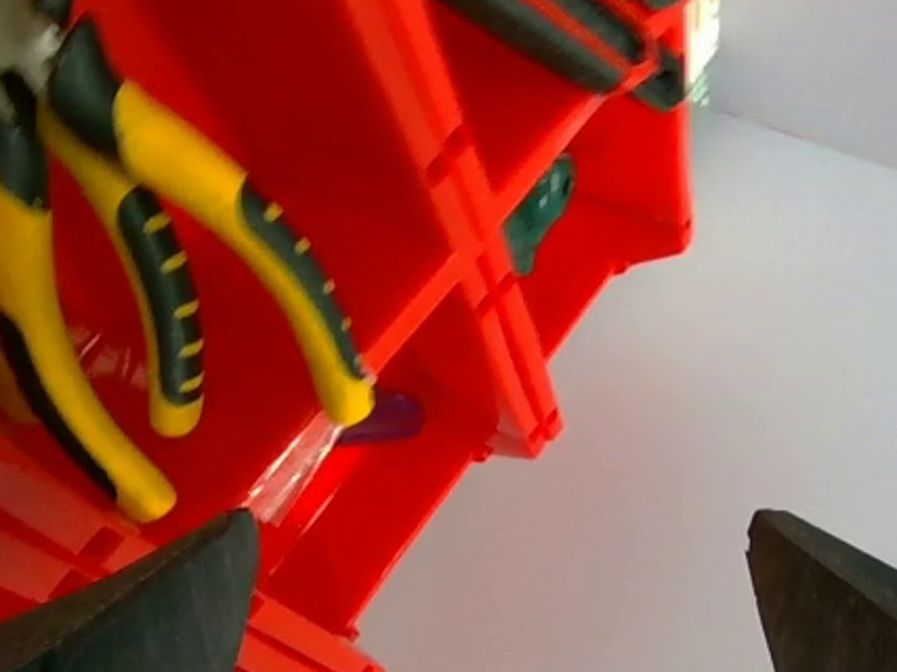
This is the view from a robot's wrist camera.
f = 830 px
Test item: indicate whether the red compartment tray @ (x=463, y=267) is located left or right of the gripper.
That's left.
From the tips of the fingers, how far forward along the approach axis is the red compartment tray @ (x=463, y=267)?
Looks like 9.7 cm.
